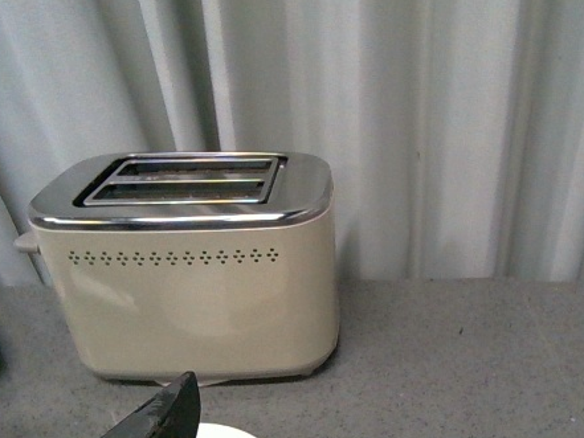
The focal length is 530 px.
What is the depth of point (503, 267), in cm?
70.7
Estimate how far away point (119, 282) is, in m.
0.43
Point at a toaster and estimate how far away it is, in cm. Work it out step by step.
Pixel: (190, 261)
Endpoints: (50, 272), (334, 264)
Apparent size = sqrt((334 - 50)^2 + (272 - 264)^2) = 284 px
True size: about 23.9 cm
Distance = focal length * true size / apparent size = 530 * 23.9 / 284 = 44.6 cm
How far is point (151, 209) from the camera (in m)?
0.42
